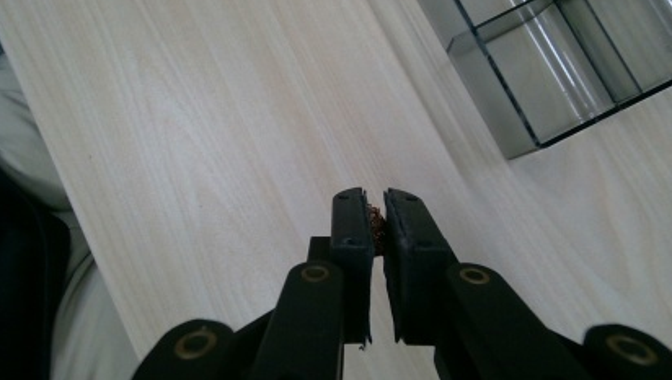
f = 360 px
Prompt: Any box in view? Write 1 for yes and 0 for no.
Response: 1

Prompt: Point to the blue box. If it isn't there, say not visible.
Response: not visible

